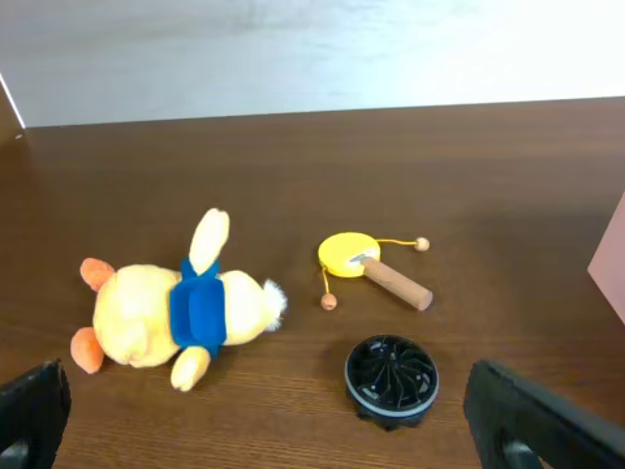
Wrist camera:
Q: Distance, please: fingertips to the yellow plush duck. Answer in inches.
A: 6.8 in
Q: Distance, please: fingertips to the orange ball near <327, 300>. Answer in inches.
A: 8.8 in
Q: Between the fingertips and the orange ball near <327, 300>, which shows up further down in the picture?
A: the fingertips
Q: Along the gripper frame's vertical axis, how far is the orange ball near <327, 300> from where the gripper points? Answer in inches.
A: down by 4.3 in
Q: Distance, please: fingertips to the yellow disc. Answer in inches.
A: 10.2 in
